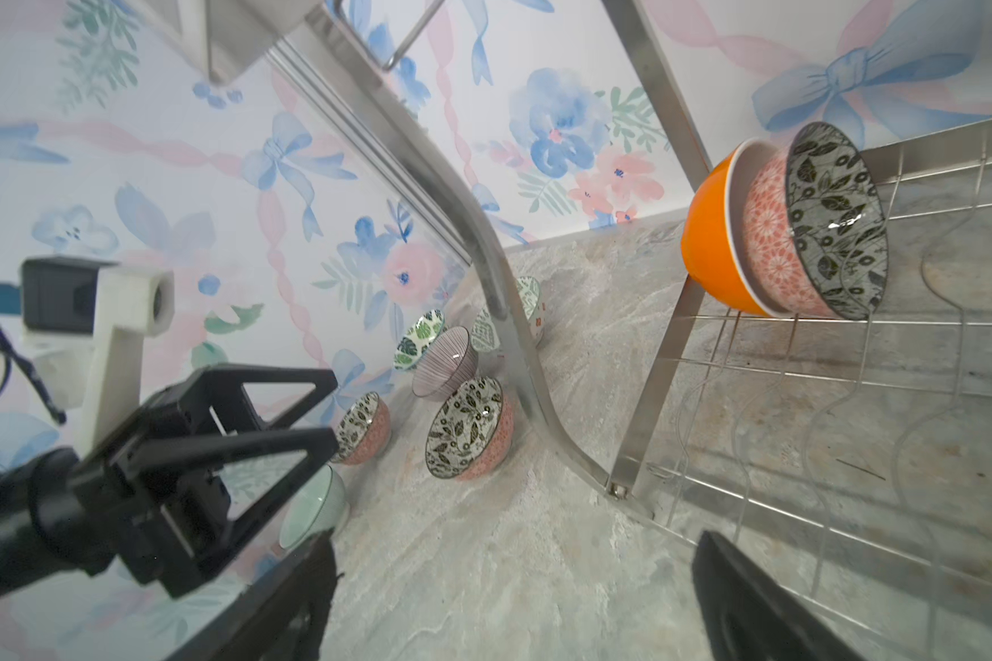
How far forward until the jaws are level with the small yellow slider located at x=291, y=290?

No small yellow slider in view, so I can't say.

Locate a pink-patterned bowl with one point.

x=767, y=255

